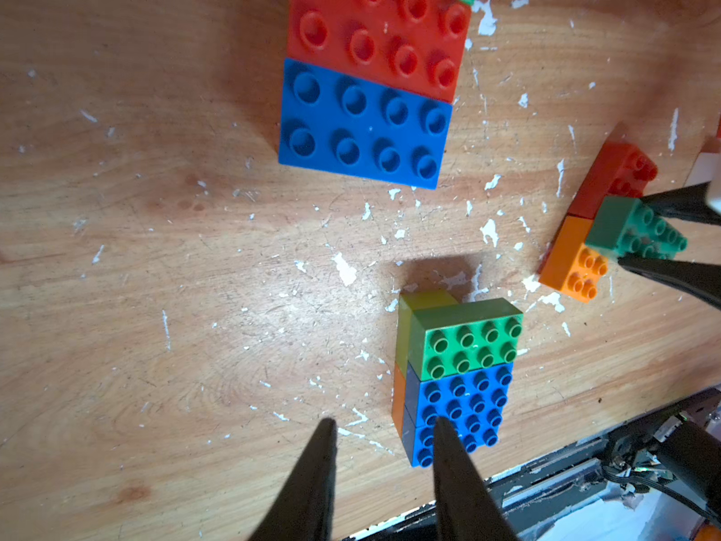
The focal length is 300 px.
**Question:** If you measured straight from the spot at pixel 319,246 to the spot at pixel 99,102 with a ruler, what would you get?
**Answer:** 10.1 centimeters

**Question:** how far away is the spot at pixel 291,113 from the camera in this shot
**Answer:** 10.4 centimeters

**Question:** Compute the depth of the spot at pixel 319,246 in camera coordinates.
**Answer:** 16.5 centimeters

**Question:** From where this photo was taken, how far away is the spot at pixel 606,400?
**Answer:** 30.3 centimeters

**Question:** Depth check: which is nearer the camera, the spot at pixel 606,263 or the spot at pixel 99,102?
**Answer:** the spot at pixel 99,102

